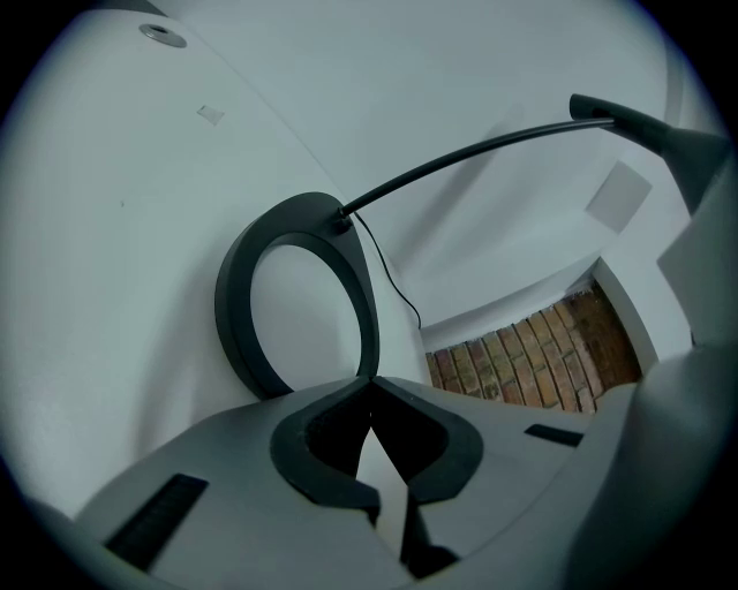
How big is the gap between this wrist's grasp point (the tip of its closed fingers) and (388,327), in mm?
123

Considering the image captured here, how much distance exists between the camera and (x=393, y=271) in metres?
0.397

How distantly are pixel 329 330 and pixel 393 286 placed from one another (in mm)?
245

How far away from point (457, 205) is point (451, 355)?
1.414 ft

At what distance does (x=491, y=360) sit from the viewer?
43.6cm

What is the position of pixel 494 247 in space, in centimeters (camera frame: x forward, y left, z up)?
(40.1, -34.8, 12.6)

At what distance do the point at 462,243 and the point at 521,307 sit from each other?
0.267 meters

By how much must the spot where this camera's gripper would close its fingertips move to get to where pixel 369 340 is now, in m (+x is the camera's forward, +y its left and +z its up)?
(0.040, 0.004, 0.012)

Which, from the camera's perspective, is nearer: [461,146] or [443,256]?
[461,146]

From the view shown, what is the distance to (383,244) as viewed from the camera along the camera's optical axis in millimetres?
381

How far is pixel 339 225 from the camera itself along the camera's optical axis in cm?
15.4

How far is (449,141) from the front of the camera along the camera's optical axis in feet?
0.705

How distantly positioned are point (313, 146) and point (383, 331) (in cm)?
29.1

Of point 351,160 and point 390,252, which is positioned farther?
point 390,252

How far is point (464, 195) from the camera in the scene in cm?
29.4

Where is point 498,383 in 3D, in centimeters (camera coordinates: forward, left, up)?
(39.6, -38.2, -25.7)

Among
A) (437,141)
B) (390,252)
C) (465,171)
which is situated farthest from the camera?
(390,252)

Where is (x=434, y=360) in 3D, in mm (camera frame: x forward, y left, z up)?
(522, -222, -215)

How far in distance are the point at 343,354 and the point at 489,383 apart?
0.519 metres

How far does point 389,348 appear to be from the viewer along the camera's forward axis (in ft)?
0.675

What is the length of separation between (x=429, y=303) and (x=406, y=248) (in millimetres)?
154

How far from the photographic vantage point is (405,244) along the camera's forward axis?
0.387 metres

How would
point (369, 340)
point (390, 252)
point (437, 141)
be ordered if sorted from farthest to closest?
point (390, 252)
point (437, 141)
point (369, 340)

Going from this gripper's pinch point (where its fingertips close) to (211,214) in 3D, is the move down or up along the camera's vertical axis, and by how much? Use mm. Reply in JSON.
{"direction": "up", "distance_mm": 95}

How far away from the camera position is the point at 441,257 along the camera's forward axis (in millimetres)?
423

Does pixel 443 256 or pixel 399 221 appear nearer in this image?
pixel 399 221

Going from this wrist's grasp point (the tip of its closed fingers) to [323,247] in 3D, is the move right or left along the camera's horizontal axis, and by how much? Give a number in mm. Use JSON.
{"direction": "left", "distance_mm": 40}
